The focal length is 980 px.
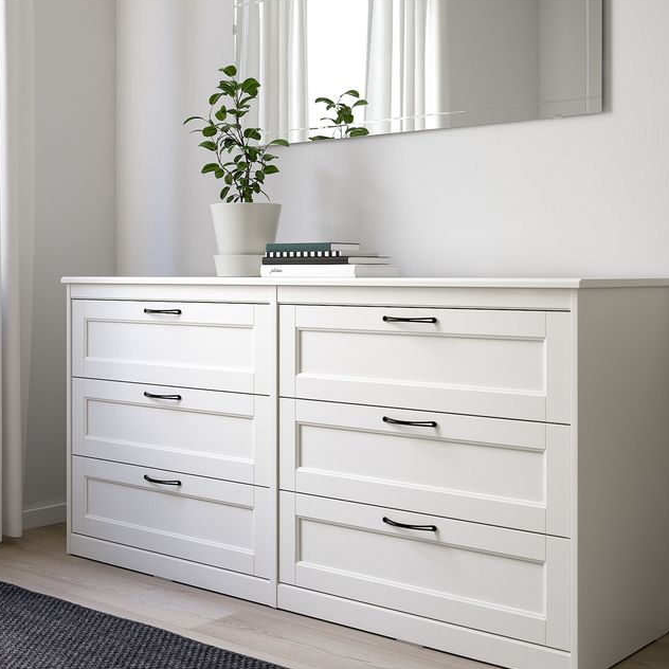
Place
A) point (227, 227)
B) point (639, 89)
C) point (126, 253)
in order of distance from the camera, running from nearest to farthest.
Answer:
point (639, 89)
point (227, 227)
point (126, 253)

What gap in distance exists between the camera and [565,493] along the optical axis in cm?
200

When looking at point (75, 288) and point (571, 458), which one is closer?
point (571, 458)

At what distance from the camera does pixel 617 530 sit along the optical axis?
2127 millimetres

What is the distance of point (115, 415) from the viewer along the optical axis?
2899 mm

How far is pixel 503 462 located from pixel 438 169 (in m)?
0.99

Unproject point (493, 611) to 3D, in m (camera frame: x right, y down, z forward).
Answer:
(0.34, 0.60, 2.12)

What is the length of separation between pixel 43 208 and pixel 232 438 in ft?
4.28

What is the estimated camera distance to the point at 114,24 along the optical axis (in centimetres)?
361

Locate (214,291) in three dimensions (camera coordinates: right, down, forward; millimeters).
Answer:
(-323, -115, 2624)

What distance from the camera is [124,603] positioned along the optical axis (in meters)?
2.55

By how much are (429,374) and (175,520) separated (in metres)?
0.96

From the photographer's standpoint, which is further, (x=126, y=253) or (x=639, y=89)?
(x=126, y=253)

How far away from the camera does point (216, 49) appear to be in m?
3.31

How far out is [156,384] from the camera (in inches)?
109

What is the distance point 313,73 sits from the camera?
9.86 ft

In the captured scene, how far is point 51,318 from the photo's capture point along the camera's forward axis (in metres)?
3.44

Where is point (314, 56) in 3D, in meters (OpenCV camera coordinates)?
(-0.06, -0.85, 3.00)

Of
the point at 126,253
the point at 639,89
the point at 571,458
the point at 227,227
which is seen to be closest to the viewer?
the point at 571,458

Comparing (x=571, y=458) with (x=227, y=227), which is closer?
(x=571, y=458)

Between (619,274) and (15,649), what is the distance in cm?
169

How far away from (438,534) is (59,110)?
2128mm

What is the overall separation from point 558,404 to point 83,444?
158 centimetres
